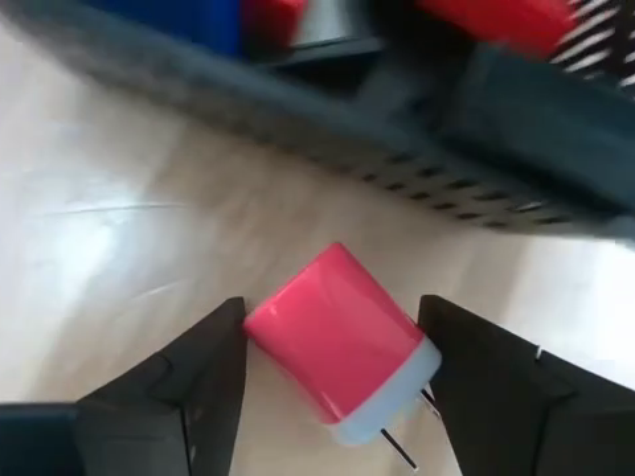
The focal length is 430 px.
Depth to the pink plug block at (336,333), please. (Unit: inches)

3.4 inches

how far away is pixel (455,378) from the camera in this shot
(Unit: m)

0.087 meters

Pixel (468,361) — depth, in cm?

8.2 centimeters

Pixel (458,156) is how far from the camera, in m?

0.077 meters

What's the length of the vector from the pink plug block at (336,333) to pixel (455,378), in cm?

2.6 centimeters

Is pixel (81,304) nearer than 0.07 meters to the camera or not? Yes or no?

No

